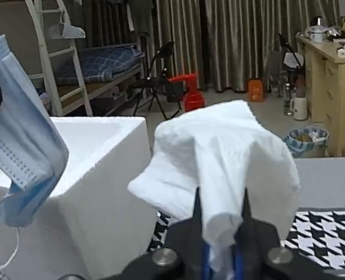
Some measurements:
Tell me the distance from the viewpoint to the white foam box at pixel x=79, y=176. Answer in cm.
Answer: 25.2 centimeters, roughly.
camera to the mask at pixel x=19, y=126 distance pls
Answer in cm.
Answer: 16.8 centimeters or so.
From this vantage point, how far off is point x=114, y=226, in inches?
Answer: About 11.9 inches.
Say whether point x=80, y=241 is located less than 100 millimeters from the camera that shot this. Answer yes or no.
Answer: No.
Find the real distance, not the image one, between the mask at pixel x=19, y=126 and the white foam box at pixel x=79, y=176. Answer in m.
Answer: Roughly 0.094 meters.
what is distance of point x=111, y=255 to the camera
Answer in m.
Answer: Maybe 0.295 meters.
